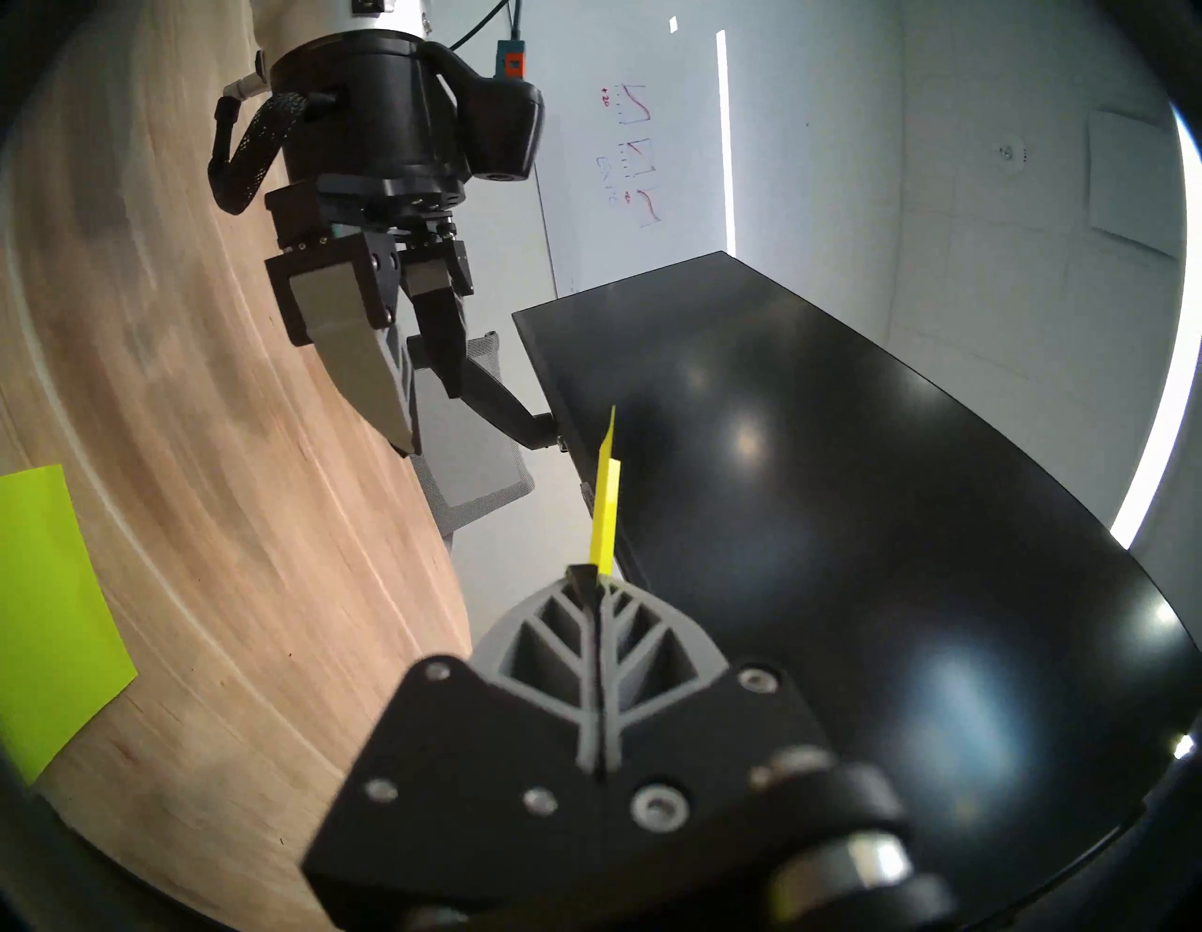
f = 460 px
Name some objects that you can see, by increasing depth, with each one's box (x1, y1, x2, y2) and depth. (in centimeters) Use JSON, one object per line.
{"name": "gray chair", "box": [411, 331, 534, 548], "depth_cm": 120.3}
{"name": "whiteboard", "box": [522, 0, 725, 295], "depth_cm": 173.3}

